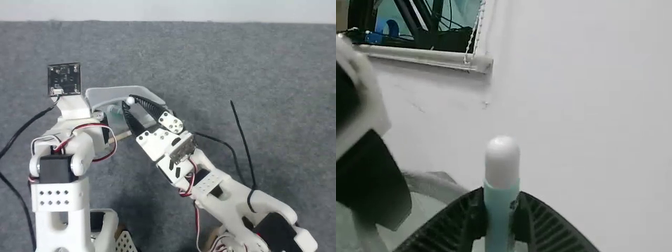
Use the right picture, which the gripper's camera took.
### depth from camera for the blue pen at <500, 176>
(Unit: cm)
11.8 cm.

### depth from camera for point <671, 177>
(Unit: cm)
38.5 cm.

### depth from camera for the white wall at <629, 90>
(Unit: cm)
43.5 cm.

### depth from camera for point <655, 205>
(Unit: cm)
39.4 cm.

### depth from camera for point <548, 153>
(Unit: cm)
52.0 cm.

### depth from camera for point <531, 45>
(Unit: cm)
55.5 cm.

